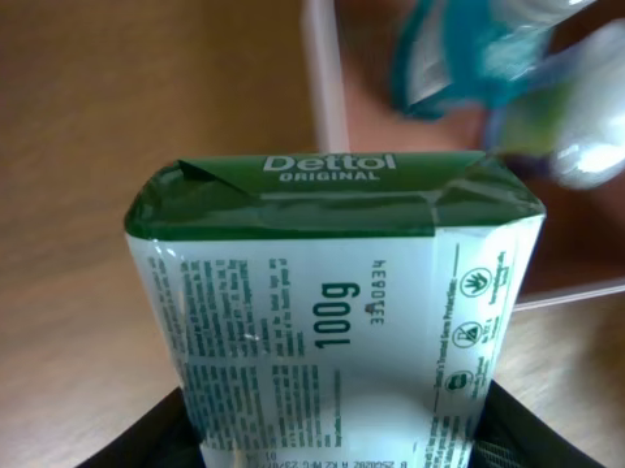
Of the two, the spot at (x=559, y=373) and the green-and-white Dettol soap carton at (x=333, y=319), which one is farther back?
The spot at (x=559, y=373) is the farther one.
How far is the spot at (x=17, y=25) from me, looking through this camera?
About 27.8 cm.
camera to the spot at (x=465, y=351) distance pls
6.3 cm, roughly.
